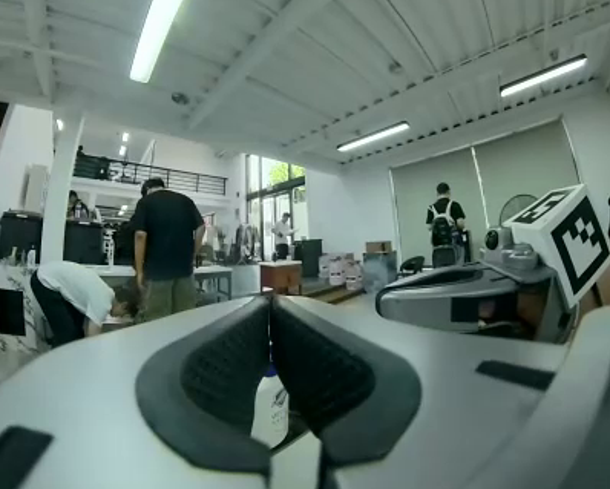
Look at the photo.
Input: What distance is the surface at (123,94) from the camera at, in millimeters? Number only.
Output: 2002
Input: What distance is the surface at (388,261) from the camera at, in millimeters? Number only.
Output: 4716
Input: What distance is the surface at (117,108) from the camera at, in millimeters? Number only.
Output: 2111
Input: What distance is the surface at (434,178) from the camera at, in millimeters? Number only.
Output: 4526
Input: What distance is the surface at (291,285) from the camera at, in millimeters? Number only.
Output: 4155
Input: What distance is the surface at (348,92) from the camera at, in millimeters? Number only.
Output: 2658
